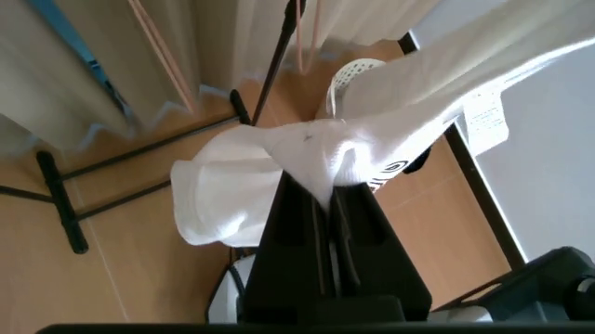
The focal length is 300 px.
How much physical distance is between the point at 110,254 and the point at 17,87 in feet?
2.068

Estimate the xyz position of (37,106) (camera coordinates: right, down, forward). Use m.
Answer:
(-0.733, -0.170, 0.855)

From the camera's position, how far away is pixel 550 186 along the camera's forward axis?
1206 millimetres

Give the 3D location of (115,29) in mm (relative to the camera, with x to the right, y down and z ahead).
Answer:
(-428, -327, 718)

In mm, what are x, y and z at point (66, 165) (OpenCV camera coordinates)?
(-863, -1, 1134)

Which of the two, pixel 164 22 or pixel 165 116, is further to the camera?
pixel 165 116

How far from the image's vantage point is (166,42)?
0.820m

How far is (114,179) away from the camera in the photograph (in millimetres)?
1164

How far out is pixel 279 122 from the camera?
4.536 ft

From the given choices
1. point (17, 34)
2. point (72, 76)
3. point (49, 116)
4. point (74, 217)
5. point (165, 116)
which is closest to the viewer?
point (17, 34)

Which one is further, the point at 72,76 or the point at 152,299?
the point at 152,299

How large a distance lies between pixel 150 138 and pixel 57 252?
1.710 feet

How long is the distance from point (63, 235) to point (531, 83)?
183.3 cm

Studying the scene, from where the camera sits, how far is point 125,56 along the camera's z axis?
0.819 m

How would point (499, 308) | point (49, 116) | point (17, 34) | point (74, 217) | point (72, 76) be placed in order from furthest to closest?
point (74, 217)
point (49, 116)
point (72, 76)
point (17, 34)
point (499, 308)

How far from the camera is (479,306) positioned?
1.327ft

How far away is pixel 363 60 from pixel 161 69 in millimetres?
735

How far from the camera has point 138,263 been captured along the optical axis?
44.26 inches

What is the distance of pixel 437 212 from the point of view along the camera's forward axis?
1.493 m

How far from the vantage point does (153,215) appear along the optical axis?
117.2 centimetres

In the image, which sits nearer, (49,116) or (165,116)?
(49,116)

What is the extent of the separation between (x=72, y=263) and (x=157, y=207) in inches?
13.31

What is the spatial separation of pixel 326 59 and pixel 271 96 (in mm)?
362
